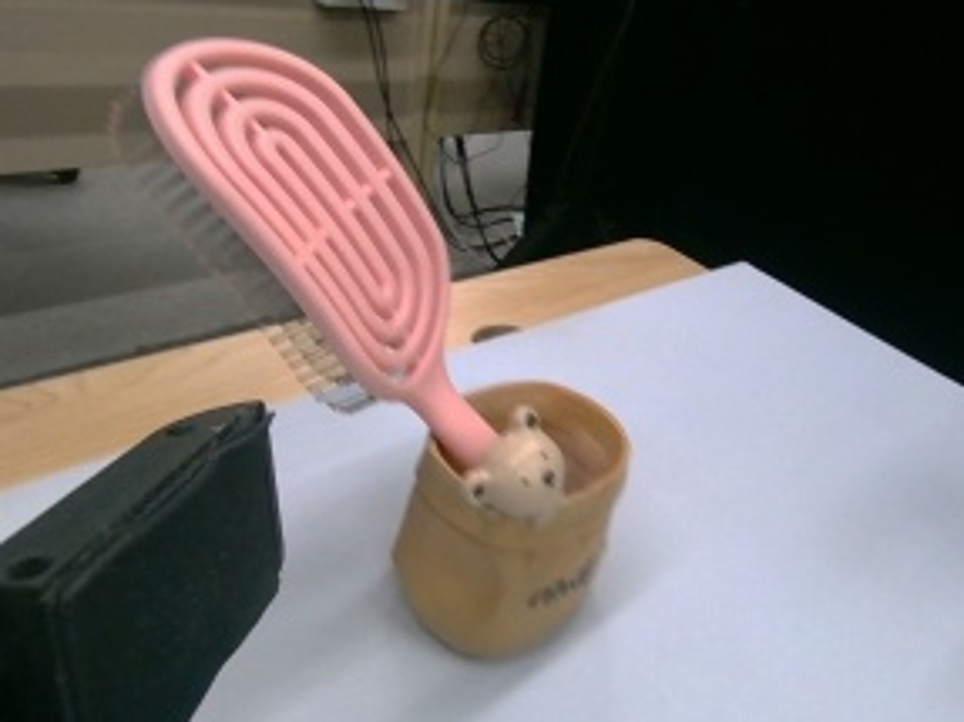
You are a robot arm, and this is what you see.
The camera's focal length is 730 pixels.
**Question:** If x increases rightward in the image, is the image x of the small bear-shaped knob at (518, 468) minus the image x of the brush at (314, 236) positive or negative?
**Answer:** Positive

**Question:** If a printer prints this photo starting from its bottom edge, which of the cup at (508, 532) or the brush at (314, 236) gets printed first?
**Answer:** The cup

**Question:** A scan reads the image's pixels row by row starting from the top. Which does it reach first, the small bear-shaped knob at (518, 468) or the brush at (314, 236)?
**Answer:** The brush

**Question:** If this photo were mirrored top-to-bottom, would the cup at (508, 532) appear on the right or left of the brush at (314, 236)?
**Answer:** Right

